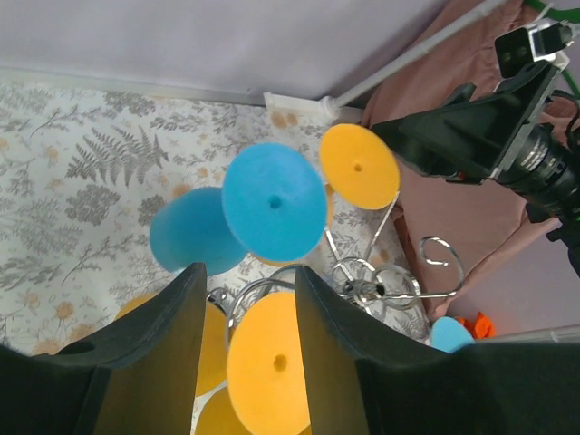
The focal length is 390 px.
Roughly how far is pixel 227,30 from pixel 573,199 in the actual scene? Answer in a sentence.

Pixel 573,199 lies at a distance from pixel 227,30 of about 49.6 cm.

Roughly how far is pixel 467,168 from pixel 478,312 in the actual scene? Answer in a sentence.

Pixel 478,312 lies at a distance from pixel 467,168 of about 63.3 cm.

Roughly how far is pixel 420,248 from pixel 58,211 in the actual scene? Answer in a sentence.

Pixel 58,211 lies at a distance from pixel 420,248 of about 63.8 cm.

